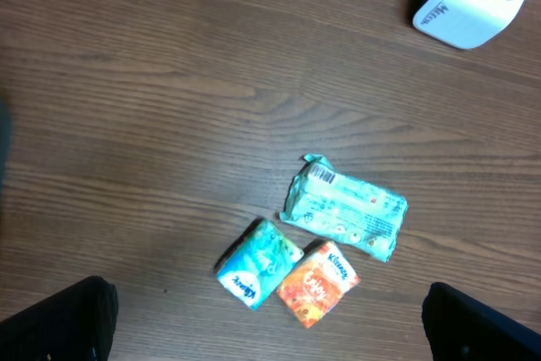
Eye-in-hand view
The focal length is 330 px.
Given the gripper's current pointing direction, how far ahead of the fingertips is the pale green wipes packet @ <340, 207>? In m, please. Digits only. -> 0.214
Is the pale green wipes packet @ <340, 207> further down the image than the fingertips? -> no
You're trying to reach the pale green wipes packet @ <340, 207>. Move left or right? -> right
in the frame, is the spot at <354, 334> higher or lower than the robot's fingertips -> lower
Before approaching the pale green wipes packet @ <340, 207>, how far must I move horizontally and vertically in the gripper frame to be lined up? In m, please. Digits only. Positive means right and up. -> (0.074, -0.096)
